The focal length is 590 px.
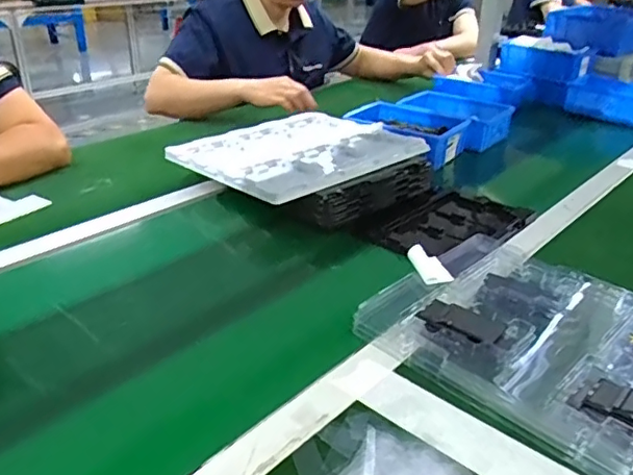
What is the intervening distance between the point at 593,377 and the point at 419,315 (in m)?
0.164

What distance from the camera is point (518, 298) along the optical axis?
0.613 meters

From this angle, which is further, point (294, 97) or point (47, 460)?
point (294, 97)

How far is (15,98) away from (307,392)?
2.438ft

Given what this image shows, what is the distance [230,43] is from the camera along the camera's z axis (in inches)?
53.92

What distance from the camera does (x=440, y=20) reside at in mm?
1768

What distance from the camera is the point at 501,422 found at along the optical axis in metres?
0.489

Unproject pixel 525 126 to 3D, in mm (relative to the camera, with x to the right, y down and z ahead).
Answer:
(485, -258, 1372)

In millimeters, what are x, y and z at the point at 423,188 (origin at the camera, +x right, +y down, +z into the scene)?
(157, -73, 871)

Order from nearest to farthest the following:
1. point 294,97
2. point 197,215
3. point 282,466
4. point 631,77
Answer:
point 282,466, point 197,215, point 294,97, point 631,77

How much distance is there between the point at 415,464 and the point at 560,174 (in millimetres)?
1117

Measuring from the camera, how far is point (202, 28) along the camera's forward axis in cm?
123.5

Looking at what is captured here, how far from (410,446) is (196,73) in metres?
1.020

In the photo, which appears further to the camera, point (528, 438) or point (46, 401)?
point (46, 401)

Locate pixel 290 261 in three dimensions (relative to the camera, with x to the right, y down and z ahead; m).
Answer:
(-0.035, 0.034, 0.812)

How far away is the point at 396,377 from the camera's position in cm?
53.2

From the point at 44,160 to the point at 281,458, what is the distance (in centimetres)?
70.8

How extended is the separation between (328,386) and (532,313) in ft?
0.773

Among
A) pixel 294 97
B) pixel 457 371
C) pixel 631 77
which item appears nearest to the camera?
pixel 457 371

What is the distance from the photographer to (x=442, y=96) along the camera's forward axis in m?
1.206

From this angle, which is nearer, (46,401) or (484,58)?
(46,401)

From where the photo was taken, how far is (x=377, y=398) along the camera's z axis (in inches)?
20.13

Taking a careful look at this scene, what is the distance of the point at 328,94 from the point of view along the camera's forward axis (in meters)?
1.614
